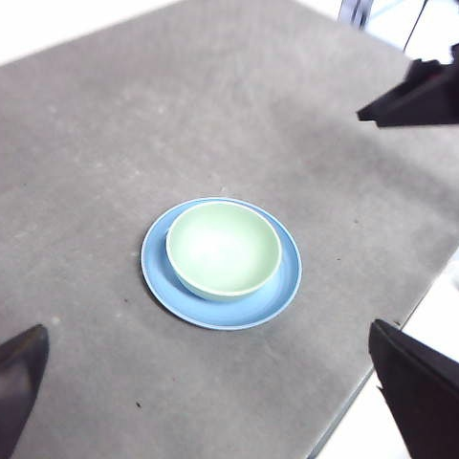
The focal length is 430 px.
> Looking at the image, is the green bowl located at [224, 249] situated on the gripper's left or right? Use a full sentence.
From the hand's current position, the green bowl located at [224, 249] is to the right.
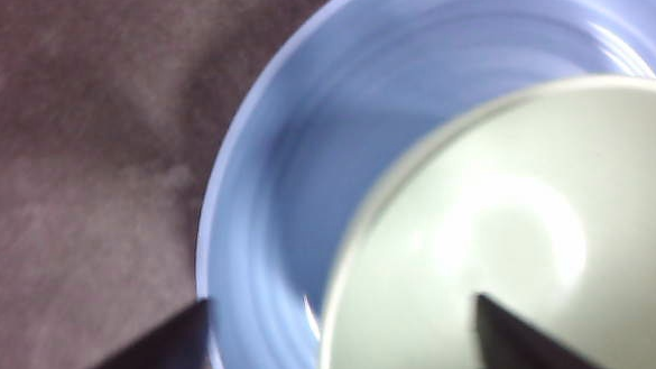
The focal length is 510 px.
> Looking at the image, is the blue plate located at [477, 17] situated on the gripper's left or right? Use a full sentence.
From the hand's current position, the blue plate located at [477, 17] is to the right.
